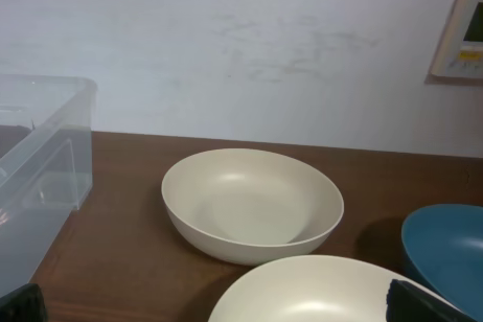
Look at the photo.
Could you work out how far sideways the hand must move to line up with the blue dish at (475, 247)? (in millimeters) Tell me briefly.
Just about 297 millimeters to the right.

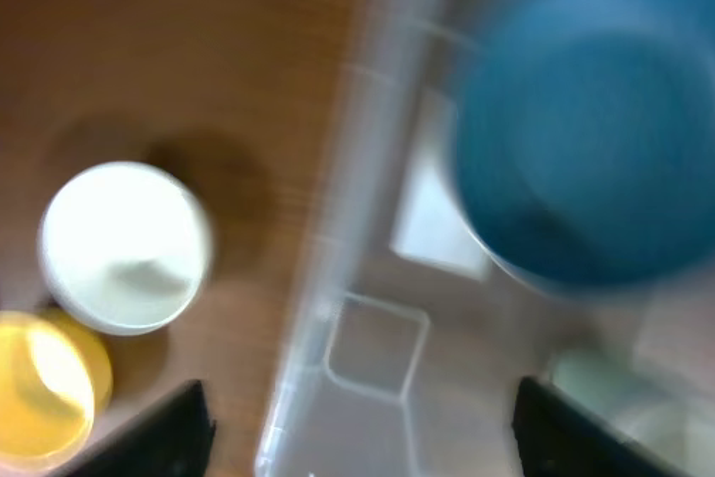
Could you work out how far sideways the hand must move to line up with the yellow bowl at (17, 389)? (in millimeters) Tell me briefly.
Just about 296 millimeters to the left.

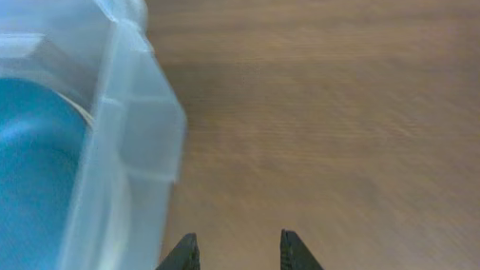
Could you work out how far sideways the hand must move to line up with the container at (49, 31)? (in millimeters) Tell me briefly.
Just about 132 millimeters to the left.

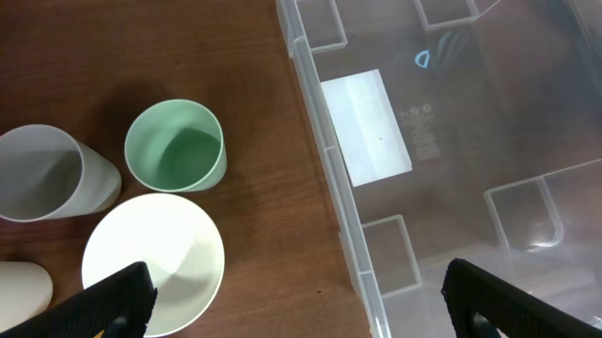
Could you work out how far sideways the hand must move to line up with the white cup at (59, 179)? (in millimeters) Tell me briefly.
Just about 242 millimeters to the left.

